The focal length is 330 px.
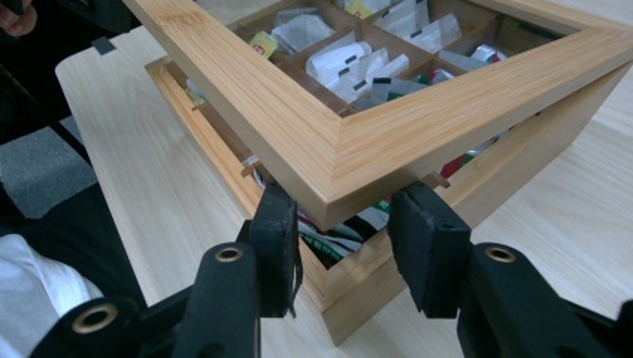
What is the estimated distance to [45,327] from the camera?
217 millimetres

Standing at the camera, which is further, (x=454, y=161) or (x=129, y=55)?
(x=129, y=55)

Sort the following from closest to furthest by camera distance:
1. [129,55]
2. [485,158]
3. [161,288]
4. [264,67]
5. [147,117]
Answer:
[264,67], [485,158], [161,288], [147,117], [129,55]

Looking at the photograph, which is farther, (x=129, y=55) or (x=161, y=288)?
(x=129, y=55)

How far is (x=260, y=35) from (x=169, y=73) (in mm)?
72

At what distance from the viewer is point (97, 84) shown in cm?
37.6

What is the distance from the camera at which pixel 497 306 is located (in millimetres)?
55

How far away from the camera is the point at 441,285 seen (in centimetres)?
7.3

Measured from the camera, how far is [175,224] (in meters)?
0.245

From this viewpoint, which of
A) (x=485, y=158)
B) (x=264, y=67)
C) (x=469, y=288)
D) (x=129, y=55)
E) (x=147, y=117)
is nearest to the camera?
(x=469, y=288)

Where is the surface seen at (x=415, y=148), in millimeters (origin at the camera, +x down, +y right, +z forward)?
(-8, 26, 85)

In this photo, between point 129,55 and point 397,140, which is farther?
point 129,55

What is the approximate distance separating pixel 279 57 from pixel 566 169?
220 mm

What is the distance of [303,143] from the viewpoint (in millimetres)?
82

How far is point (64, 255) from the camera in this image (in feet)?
0.943

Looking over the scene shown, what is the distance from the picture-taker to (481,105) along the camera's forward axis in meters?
0.102

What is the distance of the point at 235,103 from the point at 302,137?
0.080 ft

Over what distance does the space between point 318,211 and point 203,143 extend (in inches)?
5.21

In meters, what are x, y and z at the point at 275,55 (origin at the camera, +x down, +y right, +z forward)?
(-0.086, -0.028, 0.228)

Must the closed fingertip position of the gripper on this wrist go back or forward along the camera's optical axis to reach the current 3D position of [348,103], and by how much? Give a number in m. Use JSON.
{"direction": "forward", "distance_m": 0.075}

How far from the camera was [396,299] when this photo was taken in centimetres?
19.3

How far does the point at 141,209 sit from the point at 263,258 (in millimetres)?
227

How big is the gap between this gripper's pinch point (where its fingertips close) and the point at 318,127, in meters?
0.034

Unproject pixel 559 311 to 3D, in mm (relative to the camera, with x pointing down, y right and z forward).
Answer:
(22, 40, 52)

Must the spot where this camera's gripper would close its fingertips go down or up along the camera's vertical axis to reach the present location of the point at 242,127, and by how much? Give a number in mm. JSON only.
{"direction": "up", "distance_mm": 21}

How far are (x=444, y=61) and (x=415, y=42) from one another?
44 mm

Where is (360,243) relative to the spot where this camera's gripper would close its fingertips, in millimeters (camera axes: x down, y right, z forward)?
(21, 10, 24)
